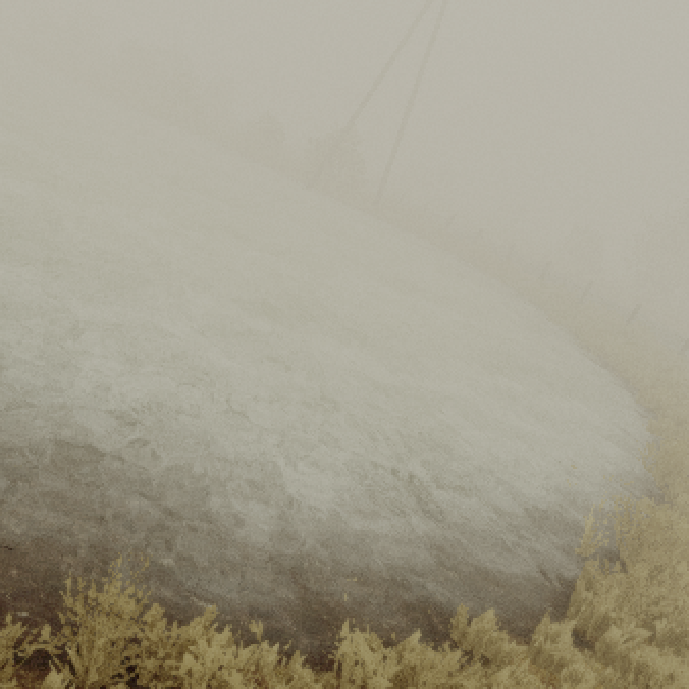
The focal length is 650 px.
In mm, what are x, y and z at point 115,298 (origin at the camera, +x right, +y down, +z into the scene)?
(-3193, -590, 9072)

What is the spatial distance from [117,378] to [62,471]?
2.08 meters

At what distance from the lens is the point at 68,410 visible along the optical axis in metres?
5.62

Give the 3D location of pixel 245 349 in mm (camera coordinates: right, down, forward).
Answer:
(-1401, 117, 9165)

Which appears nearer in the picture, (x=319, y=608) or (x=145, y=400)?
(x=319, y=608)

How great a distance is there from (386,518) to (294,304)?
7.18m

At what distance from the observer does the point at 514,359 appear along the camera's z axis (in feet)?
50.6

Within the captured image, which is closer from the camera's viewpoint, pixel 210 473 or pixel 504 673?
pixel 504 673

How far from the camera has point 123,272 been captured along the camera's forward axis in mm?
10396

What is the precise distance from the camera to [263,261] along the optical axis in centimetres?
1516

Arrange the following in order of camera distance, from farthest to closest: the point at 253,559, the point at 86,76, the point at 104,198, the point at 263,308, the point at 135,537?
the point at 86,76
the point at 104,198
the point at 263,308
the point at 253,559
the point at 135,537

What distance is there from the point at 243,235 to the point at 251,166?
17.9m

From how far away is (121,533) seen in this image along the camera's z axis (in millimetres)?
4273

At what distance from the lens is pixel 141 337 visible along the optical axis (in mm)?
8077

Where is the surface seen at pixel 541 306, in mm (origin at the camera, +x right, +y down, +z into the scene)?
(7163, -1173, 25250)

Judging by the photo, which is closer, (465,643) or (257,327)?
(465,643)

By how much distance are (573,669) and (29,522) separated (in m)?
3.91

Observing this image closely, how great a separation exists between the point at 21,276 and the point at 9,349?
2475 millimetres

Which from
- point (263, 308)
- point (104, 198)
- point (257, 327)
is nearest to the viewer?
point (257, 327)

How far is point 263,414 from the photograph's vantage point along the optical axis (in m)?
7.25
